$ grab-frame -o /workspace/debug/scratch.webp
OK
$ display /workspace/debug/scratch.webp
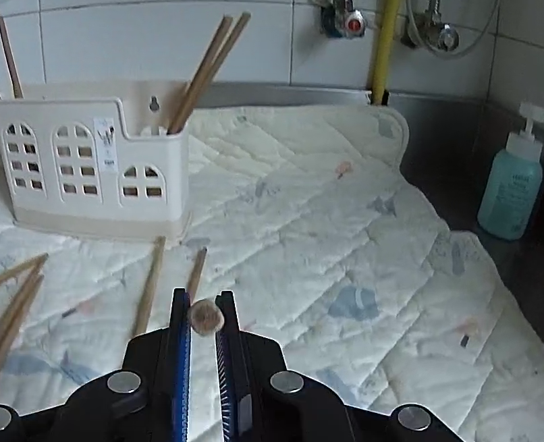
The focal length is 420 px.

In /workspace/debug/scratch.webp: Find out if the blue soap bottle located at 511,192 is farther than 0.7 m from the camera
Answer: no
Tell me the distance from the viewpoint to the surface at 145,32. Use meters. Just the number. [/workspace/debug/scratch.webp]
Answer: 0.473
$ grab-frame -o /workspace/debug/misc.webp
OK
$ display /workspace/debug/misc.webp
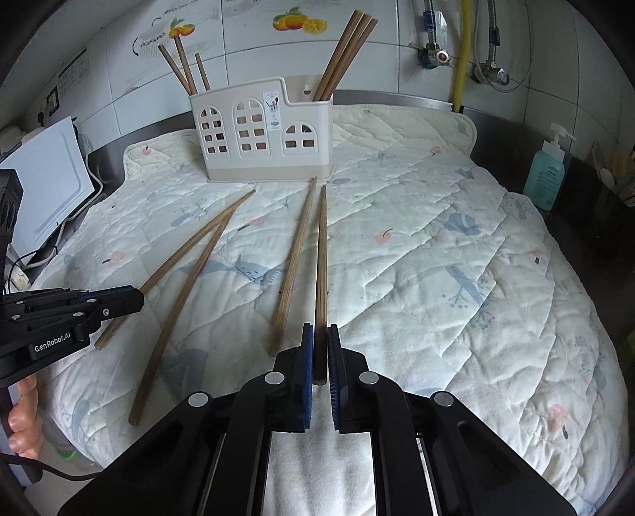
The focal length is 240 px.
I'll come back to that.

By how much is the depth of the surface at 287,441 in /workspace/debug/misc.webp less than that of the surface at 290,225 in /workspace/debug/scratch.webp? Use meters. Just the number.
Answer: 0.336
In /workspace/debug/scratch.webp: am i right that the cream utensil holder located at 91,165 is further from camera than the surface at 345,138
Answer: no
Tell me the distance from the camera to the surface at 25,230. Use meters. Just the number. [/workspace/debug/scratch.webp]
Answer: 0.383
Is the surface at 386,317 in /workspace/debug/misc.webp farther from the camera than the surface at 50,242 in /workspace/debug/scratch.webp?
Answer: no
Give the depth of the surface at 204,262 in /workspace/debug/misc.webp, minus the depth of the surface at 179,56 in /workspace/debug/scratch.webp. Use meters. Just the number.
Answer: -0.295
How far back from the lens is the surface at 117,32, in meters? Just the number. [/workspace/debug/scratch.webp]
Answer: 0.466
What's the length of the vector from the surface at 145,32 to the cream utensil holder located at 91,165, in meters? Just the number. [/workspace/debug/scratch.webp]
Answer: 0.227
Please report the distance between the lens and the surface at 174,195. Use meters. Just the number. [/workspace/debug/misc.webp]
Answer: 0.316
